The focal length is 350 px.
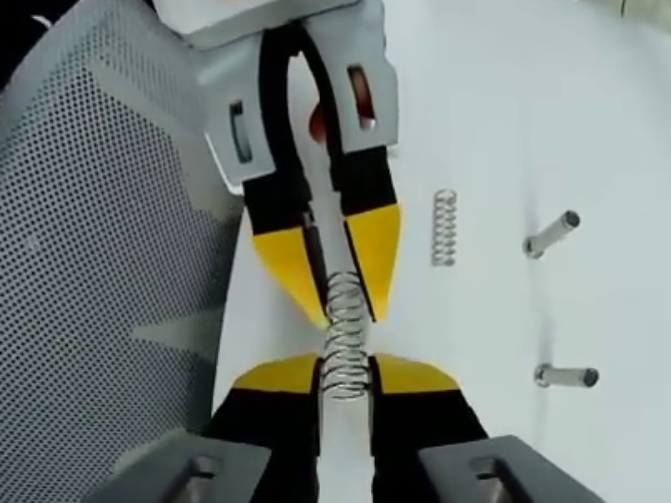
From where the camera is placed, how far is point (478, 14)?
11.87 inches

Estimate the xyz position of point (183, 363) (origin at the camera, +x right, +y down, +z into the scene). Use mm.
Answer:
(-109, 85, 232)

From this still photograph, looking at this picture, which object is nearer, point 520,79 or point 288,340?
point 288,340

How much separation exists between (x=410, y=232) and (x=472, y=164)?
0.076 m

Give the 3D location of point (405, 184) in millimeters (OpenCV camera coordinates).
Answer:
(51, -49, 251)

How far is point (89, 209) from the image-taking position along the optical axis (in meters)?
0.167

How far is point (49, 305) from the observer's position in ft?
0.481

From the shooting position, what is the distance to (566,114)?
0.257 meters

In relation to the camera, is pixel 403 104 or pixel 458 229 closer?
pixel 458 229

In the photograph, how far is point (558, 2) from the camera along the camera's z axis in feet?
1.001

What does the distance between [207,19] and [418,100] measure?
21.7 cm

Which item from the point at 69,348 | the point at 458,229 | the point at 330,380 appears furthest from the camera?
the point at 458,229

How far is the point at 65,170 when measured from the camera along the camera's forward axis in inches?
5.91

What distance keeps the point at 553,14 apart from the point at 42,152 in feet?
1.697

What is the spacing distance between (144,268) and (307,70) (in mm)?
221

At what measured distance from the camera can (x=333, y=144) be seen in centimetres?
13.2

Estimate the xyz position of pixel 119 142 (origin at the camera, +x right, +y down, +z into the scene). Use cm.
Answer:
(-13.1, -6.2, 17.7)

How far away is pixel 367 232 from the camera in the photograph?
0.133m

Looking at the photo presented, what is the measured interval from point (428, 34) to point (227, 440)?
0.362 m

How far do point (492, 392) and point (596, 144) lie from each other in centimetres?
23.4

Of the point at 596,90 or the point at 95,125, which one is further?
the point at 596,90

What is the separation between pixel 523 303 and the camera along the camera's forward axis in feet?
0.714

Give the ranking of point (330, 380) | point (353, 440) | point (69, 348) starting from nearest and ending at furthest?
1. point (330, 380)
2. point (69, 348)
3. point (353, 440)
